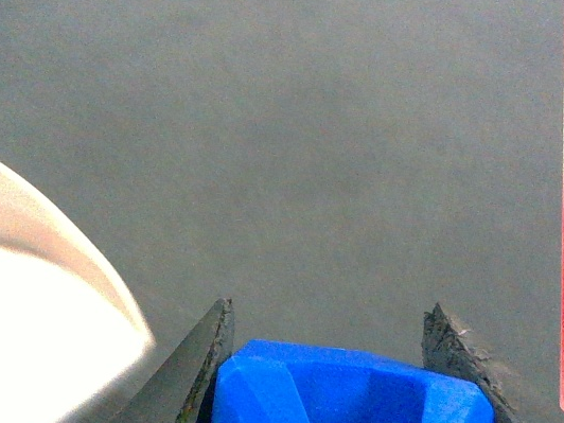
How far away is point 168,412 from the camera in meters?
0.07

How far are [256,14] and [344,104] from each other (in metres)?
0.22

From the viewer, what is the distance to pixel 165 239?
13.89 inches

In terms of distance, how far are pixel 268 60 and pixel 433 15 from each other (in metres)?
0.27

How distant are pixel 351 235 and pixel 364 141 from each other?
125 mm

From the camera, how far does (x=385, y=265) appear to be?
345mm

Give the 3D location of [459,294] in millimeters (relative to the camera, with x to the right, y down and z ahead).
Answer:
(140, 66, 332)

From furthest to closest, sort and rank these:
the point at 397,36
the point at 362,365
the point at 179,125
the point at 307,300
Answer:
the point at 397,36, the point at 179,125, the point at 307,300, the point at 362,365

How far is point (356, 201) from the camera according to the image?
1.270 ft

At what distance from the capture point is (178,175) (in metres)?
0.40

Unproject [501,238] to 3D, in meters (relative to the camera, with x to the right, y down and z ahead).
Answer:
(0.194, 0.023, 0.369)

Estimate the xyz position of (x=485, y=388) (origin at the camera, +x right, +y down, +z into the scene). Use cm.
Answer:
(3.4, 3.0, 7.0)

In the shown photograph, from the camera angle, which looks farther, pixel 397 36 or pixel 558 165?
pixel 397 36

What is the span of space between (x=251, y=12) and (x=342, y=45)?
0.467 feet

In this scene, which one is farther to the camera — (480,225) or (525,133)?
(525,133)

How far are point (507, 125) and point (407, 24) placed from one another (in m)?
0.22

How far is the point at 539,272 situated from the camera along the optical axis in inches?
13.71

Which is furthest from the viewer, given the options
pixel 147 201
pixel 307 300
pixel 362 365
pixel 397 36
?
pixel 397 36

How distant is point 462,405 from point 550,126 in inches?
19.62

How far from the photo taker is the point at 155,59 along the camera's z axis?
1.696 ft

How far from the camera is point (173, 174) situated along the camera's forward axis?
400 millimetres

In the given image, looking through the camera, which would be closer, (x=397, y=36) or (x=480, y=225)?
(x=480, y=225)

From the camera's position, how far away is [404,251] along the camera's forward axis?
354 mm
